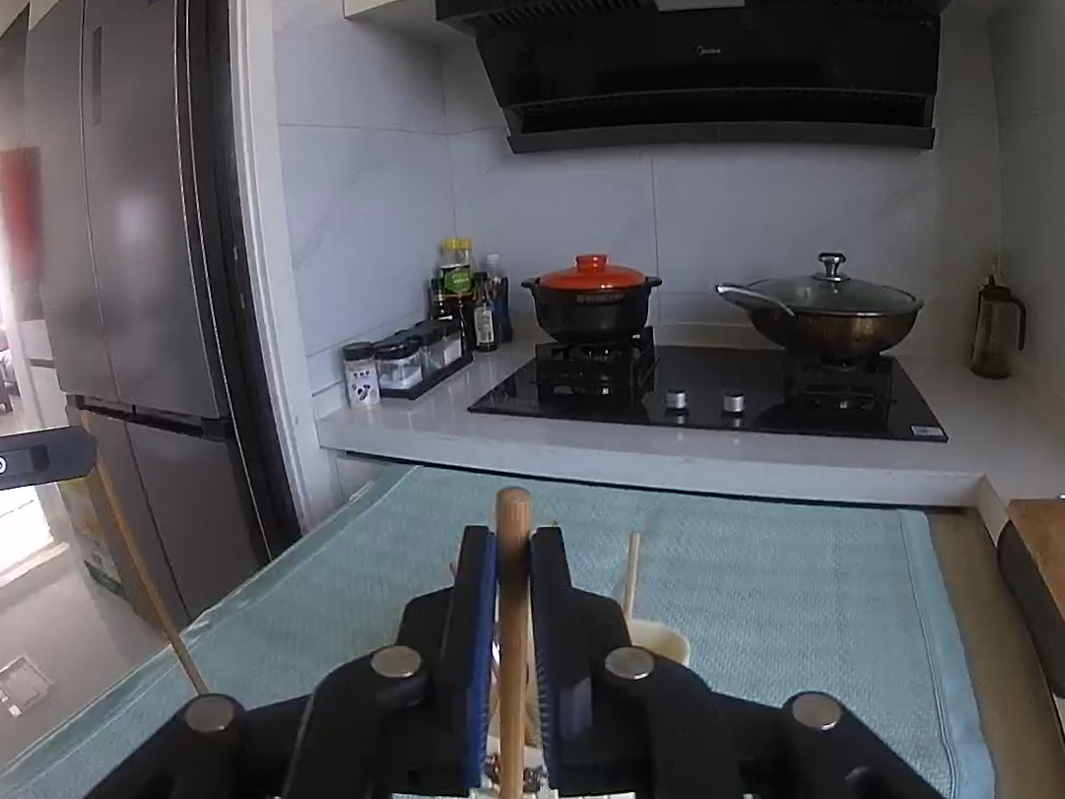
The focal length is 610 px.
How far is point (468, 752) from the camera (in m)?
0.066
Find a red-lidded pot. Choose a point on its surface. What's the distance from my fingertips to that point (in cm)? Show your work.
Where the fingertips would meet: pixel (514, 548), depth ≈ 12.9 cm
Red-lidded pot: pixel (597, 299), depth ≈ 99.7 cm
Forward = object depth − fingertip depth = 99.7 − 12.9 = 86.8 cm
Right of the fingertips ≈ 14.6 cm
Down from the fingertips ≈ -17.4 cm
Total distance = √(forward² + right² + down²) = √(86.8² + 14.6² + (-17.4)²) = 89.7 cm
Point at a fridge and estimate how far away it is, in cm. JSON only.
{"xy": [143, 285], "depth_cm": 103.8}
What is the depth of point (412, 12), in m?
0.993
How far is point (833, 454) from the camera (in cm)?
71.2
